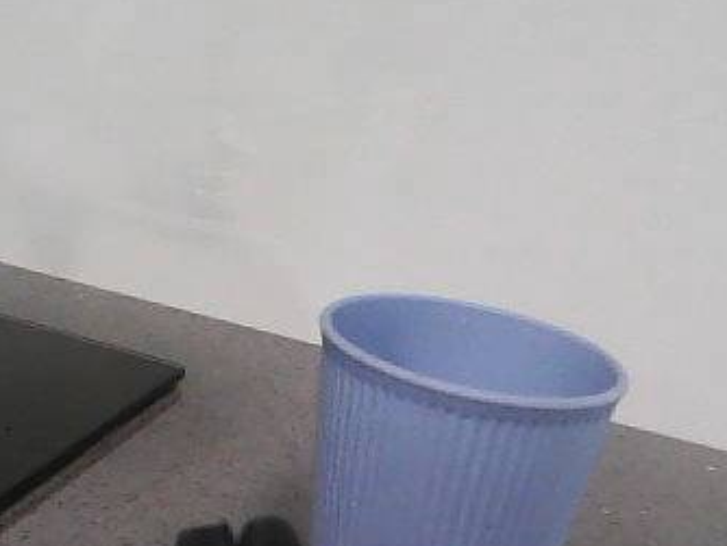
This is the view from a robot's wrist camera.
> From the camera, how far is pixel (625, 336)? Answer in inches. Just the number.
22.7
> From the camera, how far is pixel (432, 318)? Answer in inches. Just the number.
13.1
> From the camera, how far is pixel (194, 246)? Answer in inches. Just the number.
24.4
